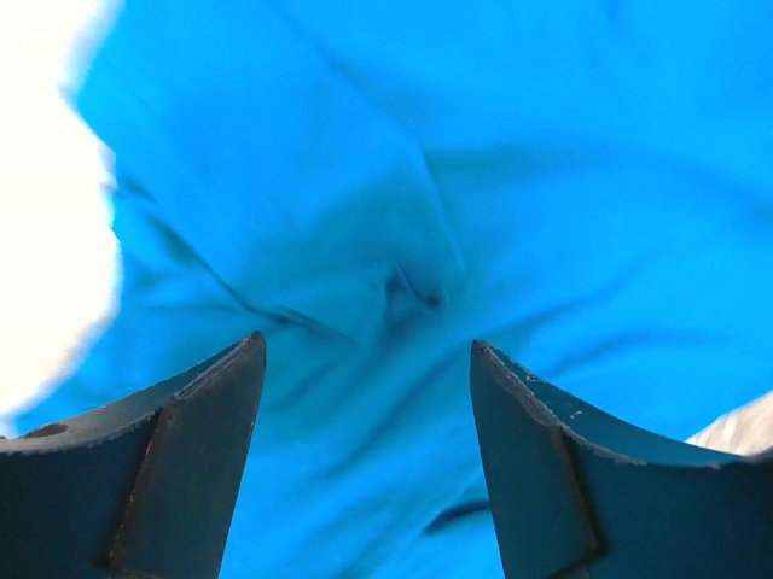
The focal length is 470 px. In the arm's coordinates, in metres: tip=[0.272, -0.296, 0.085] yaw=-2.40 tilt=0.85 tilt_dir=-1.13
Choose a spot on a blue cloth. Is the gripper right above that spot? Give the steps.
Blue cloth: at (379, 183)
Going straight down, the gripper lands at: (336, 327)
Error right in the image ~ 0.025 m
Error up in the image ~ 0.061 m
Image right, in the arm's axes = (cos(yaw), sin(yaw)) = (cos(-2.40), sin(-2.40)) = (-0.737, -0.675)
Image up, in the arm's axes = (-sin(yaw), cos(yaw)) = (0.675, -0.737)
Move = error right * image right + error up * image up = 0.025 * (-0.737, -0.675) + 0.061 * (0.675, -0.737) = (0.023, -0.062) m
Target = tip + move = (0.272, -0.296) + (0.023, -0.062) = (0.295, -0.358) m
Length of the move = sqrt(0.023**2 + (-0.062)**2) = 0.066 m
Lined up (within 0.02 m)? 0.066 >= 0.02, so no
